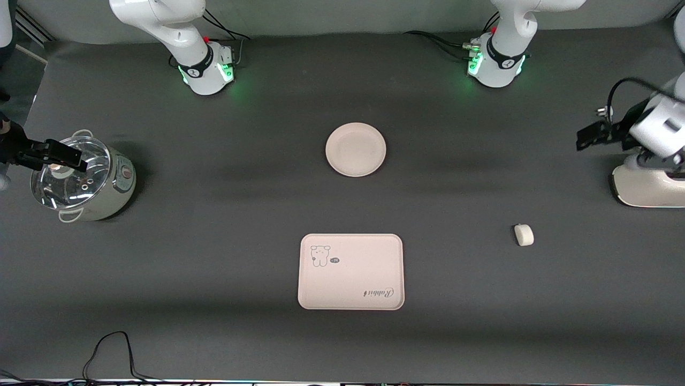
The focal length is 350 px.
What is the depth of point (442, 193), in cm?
109.7
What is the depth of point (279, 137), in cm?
119.5
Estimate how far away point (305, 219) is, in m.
1.09
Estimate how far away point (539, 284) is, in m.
0.99
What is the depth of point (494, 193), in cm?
108.9
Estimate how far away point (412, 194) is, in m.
1.10
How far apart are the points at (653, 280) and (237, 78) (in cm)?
145.3
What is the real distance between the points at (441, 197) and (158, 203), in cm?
90.7
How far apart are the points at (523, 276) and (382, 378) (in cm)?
48.7
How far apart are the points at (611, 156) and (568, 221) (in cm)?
28.0
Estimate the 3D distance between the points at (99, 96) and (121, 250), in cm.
61.3
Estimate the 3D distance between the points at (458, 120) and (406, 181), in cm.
28.9
